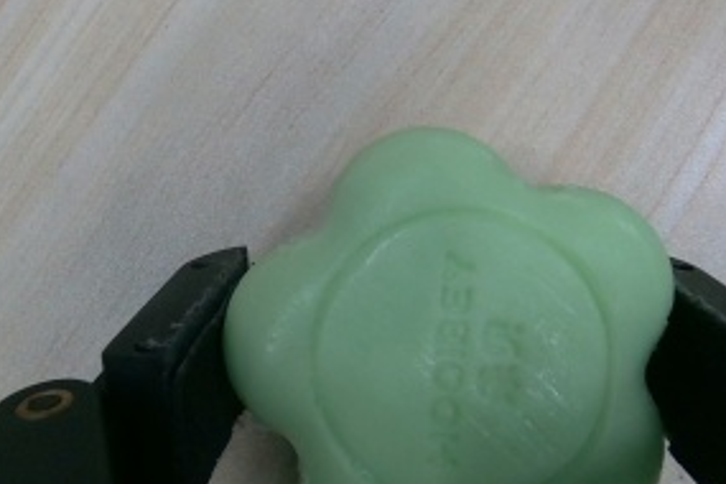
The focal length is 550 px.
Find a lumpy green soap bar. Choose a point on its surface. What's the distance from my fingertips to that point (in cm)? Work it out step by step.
Where the fingertips would meet: pixel (434, 281), depth: about 11.2 cm
Lumpy green soap bar: pixel (441, 332), depth: about 6.0 cm
Forward = object depth - fingertip depth = 6.0 - 11.2 = -5.2 cm
Right of the fingertips: about -0.4 cm
Down from the fingertips: about 0.2 cm
Total distance = sqrt(forward^2 + right^2 + down^2) = sqrt((-5.2)^2 + (-0.4)^2 + 0.2^2) = 5.2 cm
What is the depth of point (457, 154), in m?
0.065
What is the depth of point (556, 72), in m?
0.110
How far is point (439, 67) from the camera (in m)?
0.110
